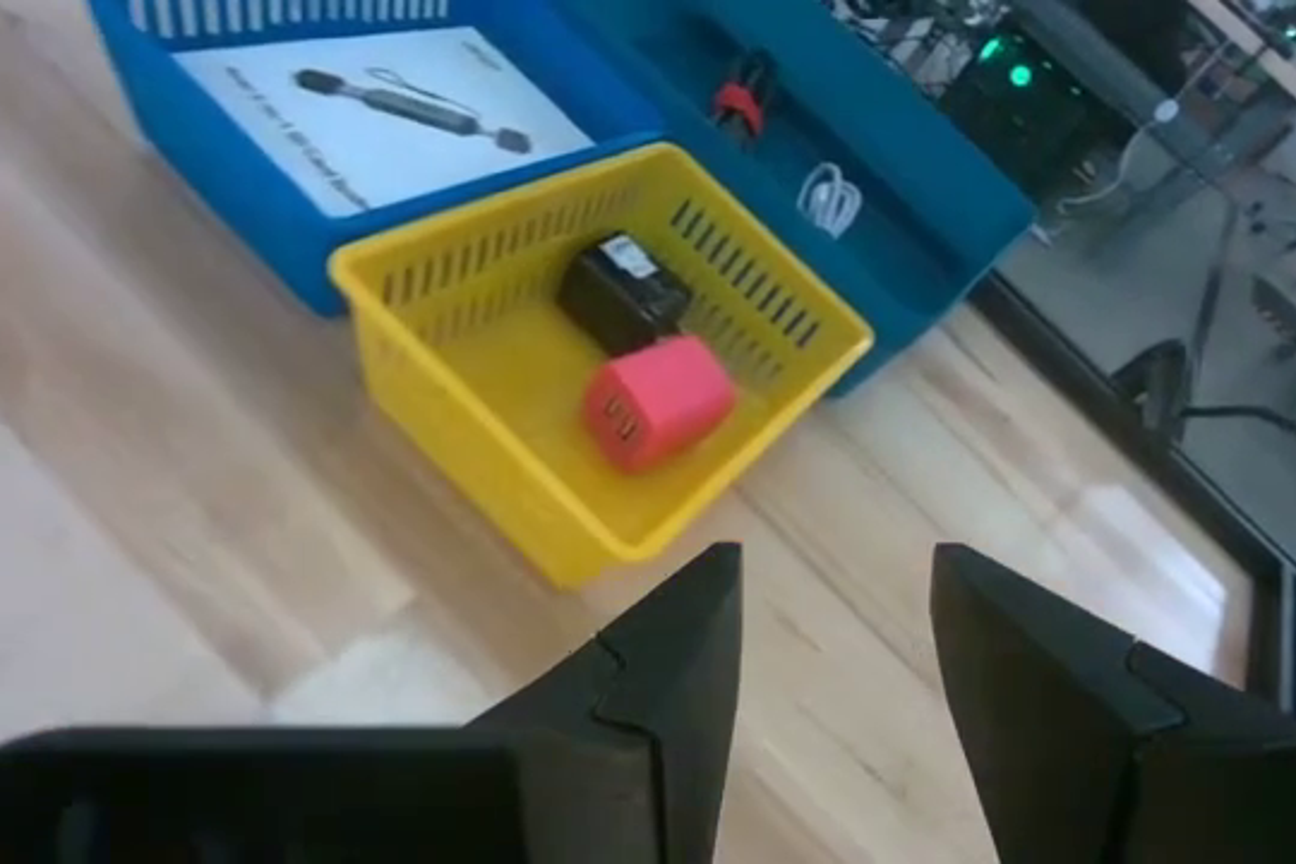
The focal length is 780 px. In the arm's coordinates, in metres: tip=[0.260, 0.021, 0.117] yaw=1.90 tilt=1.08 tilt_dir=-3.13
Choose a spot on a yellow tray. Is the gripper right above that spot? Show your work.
Yellow tray: at (452, 313)
Spot straight below the gripper: (532, 781)
Gap right in the picture ~ -0.056 m
Gap up in the picture ~ 0.135 m
Picture right, in the arm's axes = (cos(yaw), sin(yaw)) = (cos(1.90), sin(1.90)) = (-0.323, 0.946)
Picture up, in the arm's axes = (-sin(yaw), cos(yaw)) = (-0.946, -0.323)
Move = gap right * picture right + gap up * picture up = -0.056 * (-0.323, 0.946) + 0.135 * (-0.946, -0.323) = (-0.110, -0.097) m
New position = tip + move = (0.260, 0.021) + (-0.110, -0.097) = (0.150, -0.076) m
Length of the move = sqrt((-0.110)**2 + (-0.097)**2) = 0.147 m
Lined up (within 0.02 m)? 0.147 >= 0.02, so no
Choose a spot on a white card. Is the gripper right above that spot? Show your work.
White card: at (356, 109)
Spot straight below the gripper: (532, 781)
Gap right in the picture ~ -0.106 m
Gap up in the picture ~ 0.197 m
Picture right, in the arm's axes = (cos(yaw), sin(yaw)) = (cos(1.90), sin(1.90)) = (-0.323, 0.946)
Picture up, in the arm's axes = (-sin(yaw), cos(yaw)) = (-0.946, -0.323)
Move = gap right * picture right + gap up * picture up = -0.106 * (-0.323, 0.946) + 0.197 * (-0.946, -0.323) = (-0.152, -0.164) m
New position = tip + move = (0.260, 0.021) + (-0.152, -0.164) = (0.108, -0.143) m
Length of the move = sqrt((-0.152)**2 + (-0.164)**2) = 0.224 m
Lined up (within 0.02 m)? 0.224 >= 0.02, so no
